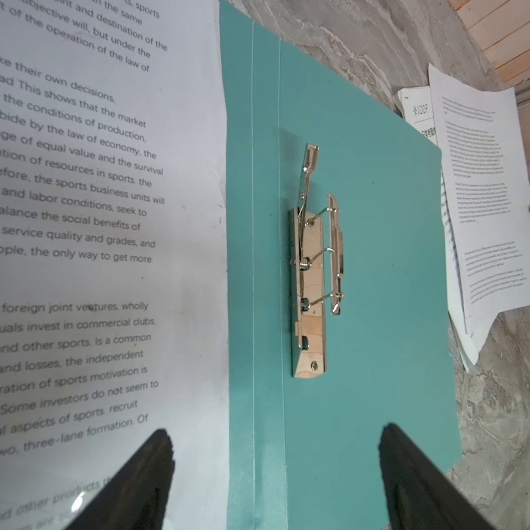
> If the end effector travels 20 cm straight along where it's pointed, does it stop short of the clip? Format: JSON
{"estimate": false}
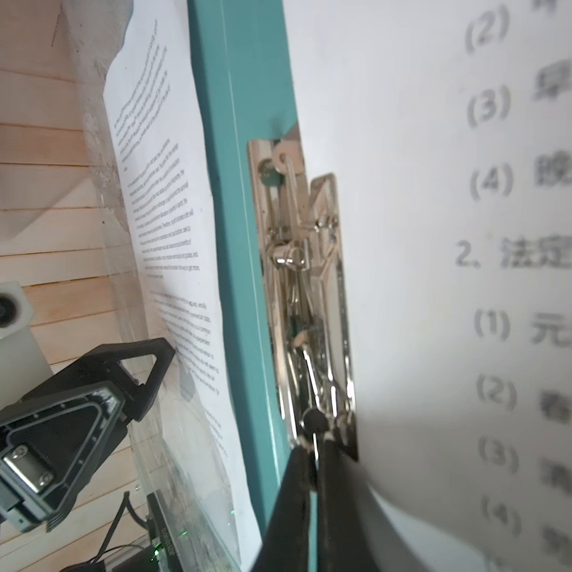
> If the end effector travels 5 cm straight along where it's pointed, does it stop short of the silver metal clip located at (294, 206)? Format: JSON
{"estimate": false}
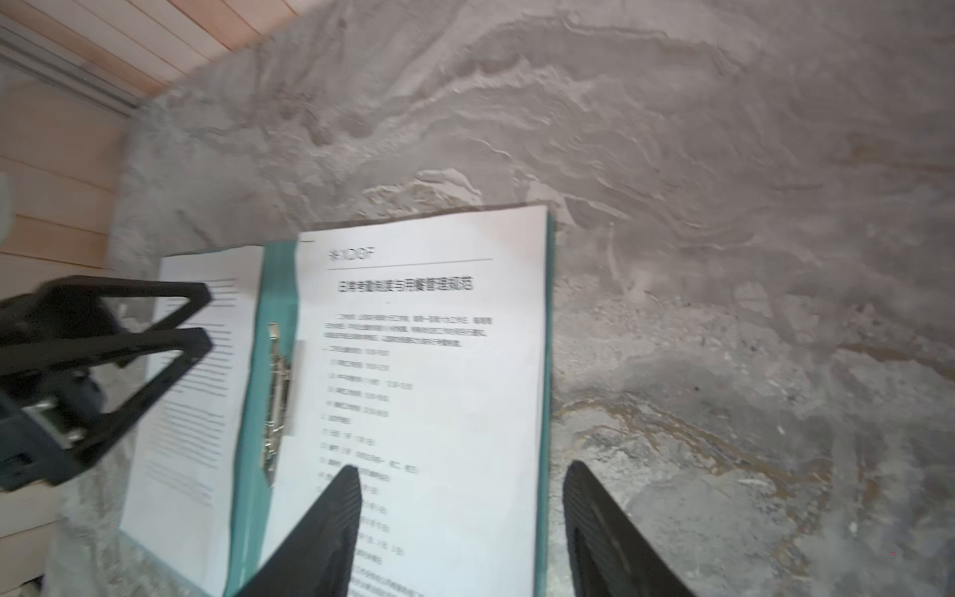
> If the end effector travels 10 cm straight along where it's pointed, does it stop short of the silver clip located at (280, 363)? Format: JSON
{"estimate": true}
